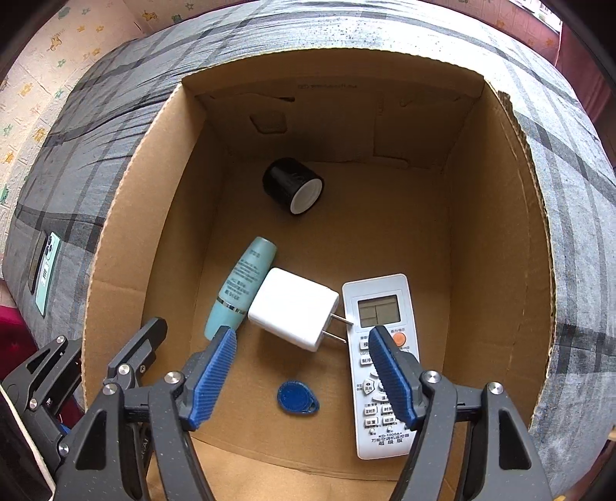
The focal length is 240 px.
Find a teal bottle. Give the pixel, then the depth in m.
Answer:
(241,289), 0.164 m

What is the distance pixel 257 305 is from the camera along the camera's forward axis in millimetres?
155

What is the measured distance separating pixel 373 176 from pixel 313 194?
0.189ft

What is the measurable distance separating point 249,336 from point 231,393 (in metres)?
0.053

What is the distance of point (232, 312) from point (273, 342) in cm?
4.0

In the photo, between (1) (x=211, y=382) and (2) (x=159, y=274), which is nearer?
(1) (x=211, y=382)

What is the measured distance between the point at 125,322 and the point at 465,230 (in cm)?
23.3

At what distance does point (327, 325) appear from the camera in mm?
156

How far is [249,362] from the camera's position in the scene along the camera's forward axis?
0.175m

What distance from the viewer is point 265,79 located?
0.124 m

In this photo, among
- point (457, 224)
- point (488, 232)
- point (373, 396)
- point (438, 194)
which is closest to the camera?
point (488, 232)

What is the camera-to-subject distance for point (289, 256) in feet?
0.616

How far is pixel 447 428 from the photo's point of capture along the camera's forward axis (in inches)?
1.81

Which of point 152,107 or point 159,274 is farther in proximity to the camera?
point 152,107

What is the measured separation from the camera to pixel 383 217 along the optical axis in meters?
0.182

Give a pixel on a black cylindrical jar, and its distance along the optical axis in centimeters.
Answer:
(292, 185), 16.7 centimeters

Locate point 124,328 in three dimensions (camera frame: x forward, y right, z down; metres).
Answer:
(0.108, -0.107, 0.036)

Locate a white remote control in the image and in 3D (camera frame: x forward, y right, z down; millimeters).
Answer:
[362,404], at (134, 39, 90)

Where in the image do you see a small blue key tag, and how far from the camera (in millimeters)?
(297,397), 159 millimeters

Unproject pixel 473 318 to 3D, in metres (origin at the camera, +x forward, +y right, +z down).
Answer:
(0.119, 0.107, 0.033)

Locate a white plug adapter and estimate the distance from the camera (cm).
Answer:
(294, 312), 15.0 cm

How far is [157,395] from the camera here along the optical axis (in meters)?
0.064

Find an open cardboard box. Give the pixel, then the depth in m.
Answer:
[127,246], 0.110 m
